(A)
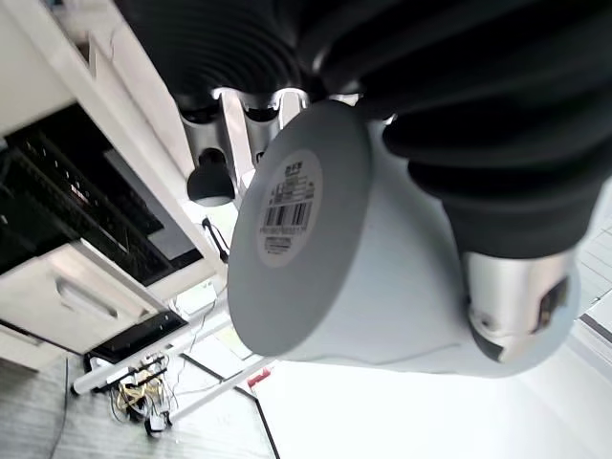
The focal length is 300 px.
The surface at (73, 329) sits 26.8 in from the camera.
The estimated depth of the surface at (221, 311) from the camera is 47.8 in.
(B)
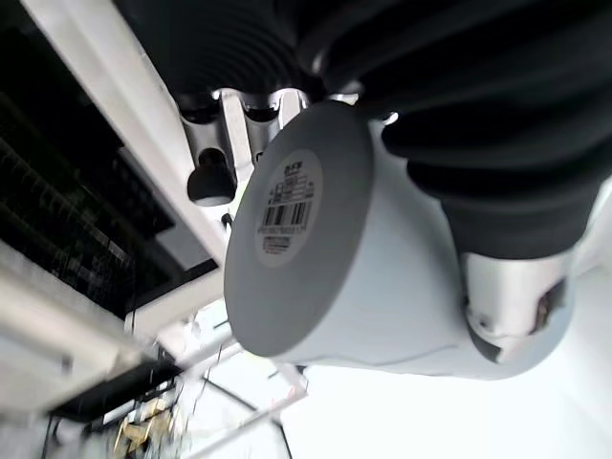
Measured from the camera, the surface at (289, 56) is 2.9 in away.
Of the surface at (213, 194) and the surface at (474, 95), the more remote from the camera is the surface at (213, 194).
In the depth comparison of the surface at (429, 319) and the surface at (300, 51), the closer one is the surface at (300, 51).
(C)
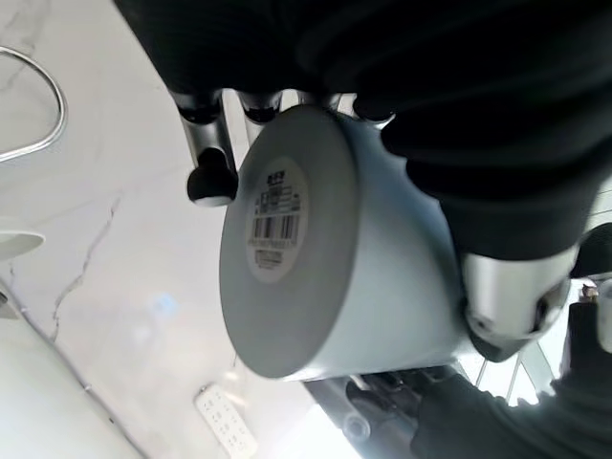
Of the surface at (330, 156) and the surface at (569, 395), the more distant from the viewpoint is the surface at (569, 395).
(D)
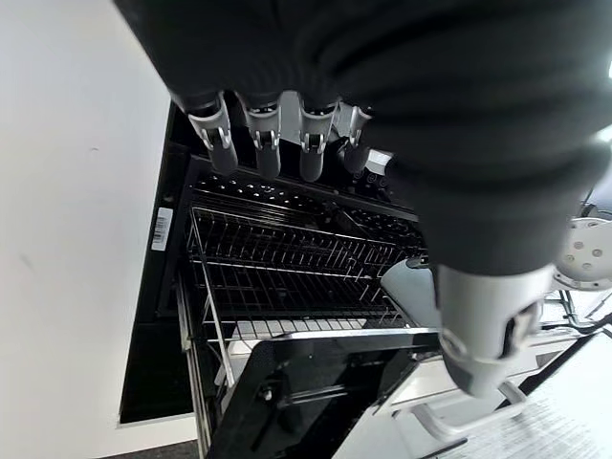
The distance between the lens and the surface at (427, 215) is 2.6 in.
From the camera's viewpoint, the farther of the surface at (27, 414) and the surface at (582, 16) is the surface at (27, 414).
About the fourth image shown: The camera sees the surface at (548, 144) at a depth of 2.0 in.
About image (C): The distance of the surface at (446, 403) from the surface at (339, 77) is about 5.8 in.
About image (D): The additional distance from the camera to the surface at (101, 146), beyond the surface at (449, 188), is 8.9 in.
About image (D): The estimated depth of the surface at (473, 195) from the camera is 2.3 in.
